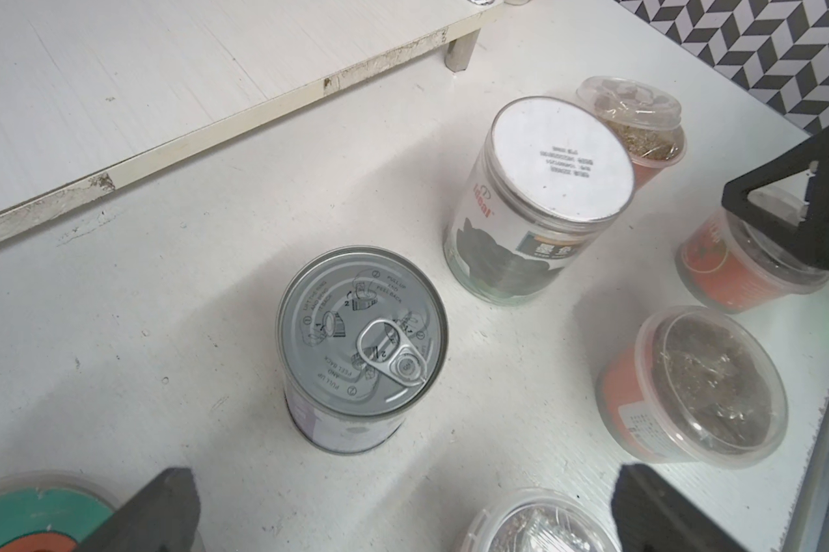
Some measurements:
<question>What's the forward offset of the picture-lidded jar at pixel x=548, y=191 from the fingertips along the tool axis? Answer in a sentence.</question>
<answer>Only counting the approach direction, the picture-lidded jar at pixel x=548, y=191 is forward of the fingertip plane by 14.4 cm.</answer>
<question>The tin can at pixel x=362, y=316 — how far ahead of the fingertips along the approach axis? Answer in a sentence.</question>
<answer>The forward distance from the fingertips along the approach axis to the tin can at pixel x=362, y=316 is 9.2 cm.</answer>
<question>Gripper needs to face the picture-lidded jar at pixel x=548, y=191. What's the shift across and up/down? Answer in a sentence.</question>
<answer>Relative to where the gripper currently aims, the picture-lidded jar at pixel x=548, y=191 lies 8.6 cm to the right and 0.2 cm up.</answer>
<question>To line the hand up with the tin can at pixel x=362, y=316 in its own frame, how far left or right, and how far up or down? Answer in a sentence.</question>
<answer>To center the tin can at pixel x=362, y=316 on the tool axis, the gripper moves 0.8 cm to the left and 3.2 cm down.</answer>
